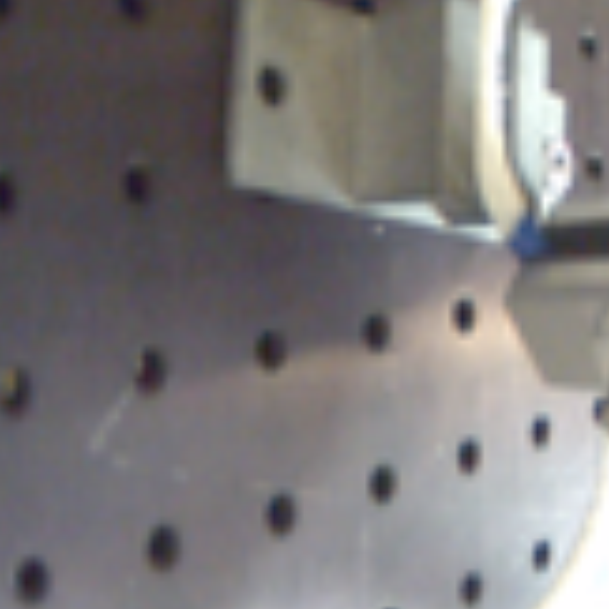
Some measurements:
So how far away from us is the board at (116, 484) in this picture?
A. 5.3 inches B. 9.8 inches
A

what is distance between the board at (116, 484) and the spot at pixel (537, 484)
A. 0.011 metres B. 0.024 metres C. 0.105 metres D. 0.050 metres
C

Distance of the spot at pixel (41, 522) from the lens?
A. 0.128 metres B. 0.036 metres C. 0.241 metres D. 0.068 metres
A

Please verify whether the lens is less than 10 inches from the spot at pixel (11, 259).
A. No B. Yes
B

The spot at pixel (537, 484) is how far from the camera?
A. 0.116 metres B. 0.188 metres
B

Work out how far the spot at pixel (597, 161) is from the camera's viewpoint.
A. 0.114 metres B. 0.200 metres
B

